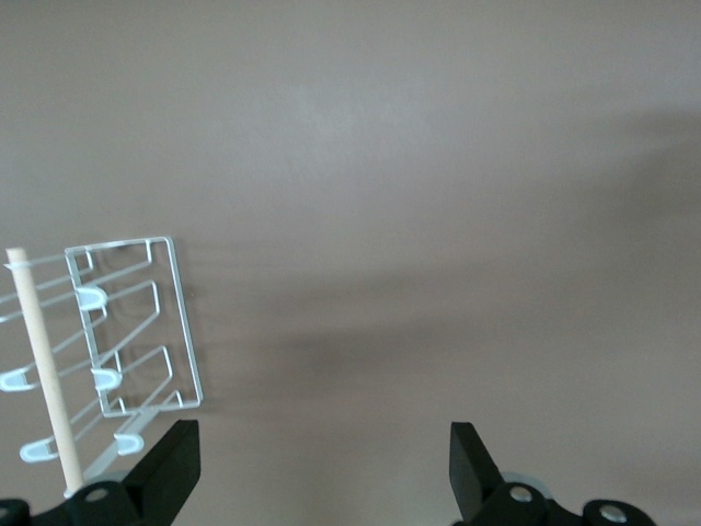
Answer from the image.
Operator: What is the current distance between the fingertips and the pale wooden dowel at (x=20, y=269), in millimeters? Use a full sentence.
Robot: The straight-line distance between the gripper tips and the pale wooden dowel at (x=20, y=269) is 341 mm.
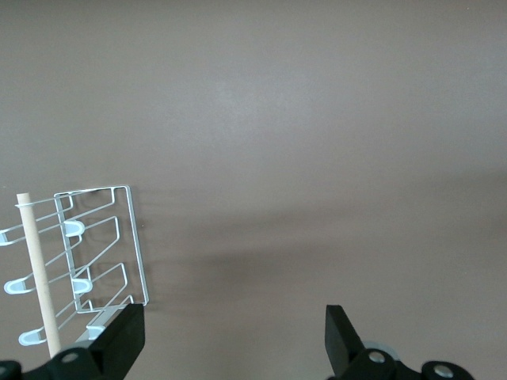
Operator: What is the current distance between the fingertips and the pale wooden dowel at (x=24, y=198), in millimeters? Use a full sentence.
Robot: The straight-line distance between the gripper tips and the pale wooden dowel at (x=24, y=198) is 342 mm.
